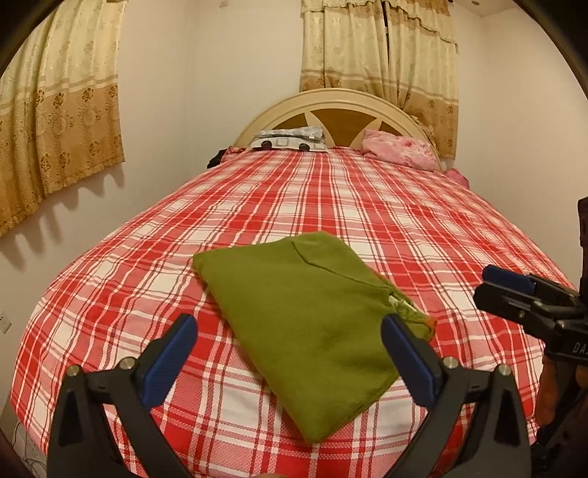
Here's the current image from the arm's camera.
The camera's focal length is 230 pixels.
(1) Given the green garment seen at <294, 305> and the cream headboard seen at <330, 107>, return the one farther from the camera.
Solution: the cream headboard
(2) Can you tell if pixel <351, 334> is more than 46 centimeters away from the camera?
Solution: no
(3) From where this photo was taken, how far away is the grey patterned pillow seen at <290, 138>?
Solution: 151.2 centimeters
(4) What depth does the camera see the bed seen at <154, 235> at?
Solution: 44.9 centimeters
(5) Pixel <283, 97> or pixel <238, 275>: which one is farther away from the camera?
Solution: pixel <283, 97>
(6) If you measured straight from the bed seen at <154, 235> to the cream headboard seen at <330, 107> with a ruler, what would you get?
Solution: 176.1 centimeters
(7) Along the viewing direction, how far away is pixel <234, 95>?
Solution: 165.3 centimeters
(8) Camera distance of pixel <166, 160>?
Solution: 162.5 centimeters
